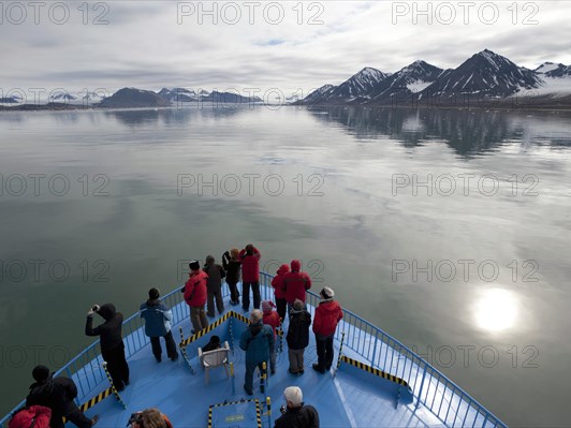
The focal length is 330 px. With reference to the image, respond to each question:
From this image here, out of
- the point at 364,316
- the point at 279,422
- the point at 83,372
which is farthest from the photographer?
the point at 364,316

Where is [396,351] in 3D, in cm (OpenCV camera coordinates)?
(338, 420, 1013)

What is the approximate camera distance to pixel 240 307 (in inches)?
441

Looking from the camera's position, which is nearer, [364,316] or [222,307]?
[222,307]

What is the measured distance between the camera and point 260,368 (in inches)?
313

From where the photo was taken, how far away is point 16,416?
487 centimetres

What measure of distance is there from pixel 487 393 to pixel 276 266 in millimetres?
10843

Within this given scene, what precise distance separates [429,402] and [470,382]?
3.98 m

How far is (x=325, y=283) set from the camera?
54.9 ft

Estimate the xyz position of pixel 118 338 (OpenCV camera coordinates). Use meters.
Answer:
(-3.71, 2.76, 7.29)

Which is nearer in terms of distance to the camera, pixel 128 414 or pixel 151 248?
pixel 128 414

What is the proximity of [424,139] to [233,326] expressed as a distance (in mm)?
76867

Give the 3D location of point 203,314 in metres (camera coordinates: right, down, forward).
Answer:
(-2.34, 2.87, 9.37)

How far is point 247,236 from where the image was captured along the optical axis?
72.1 ft

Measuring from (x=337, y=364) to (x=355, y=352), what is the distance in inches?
44.7

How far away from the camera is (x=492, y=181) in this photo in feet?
120

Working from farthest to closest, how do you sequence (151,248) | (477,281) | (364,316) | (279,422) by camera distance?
(151,248)
(477,281)
(364,316)
(279,422)

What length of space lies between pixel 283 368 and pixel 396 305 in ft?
26.3

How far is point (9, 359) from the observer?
1153 cm

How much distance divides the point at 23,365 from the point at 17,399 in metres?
1.65

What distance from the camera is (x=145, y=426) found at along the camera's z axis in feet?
13.6

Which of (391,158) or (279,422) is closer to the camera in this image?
(279,422)

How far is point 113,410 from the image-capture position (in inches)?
295
